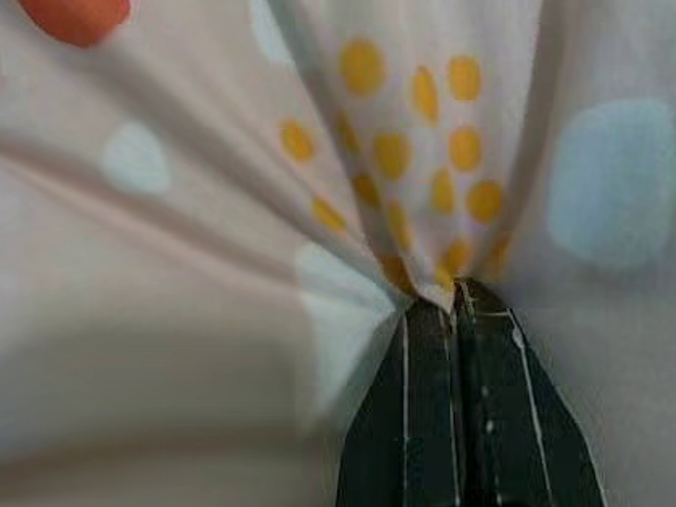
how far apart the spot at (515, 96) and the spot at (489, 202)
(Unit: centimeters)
1.6 centimetres
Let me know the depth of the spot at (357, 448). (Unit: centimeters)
7.3 centimetres
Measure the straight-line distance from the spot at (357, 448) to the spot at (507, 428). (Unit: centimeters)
1.8 centimetres
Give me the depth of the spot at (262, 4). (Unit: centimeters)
9.2 centimetres
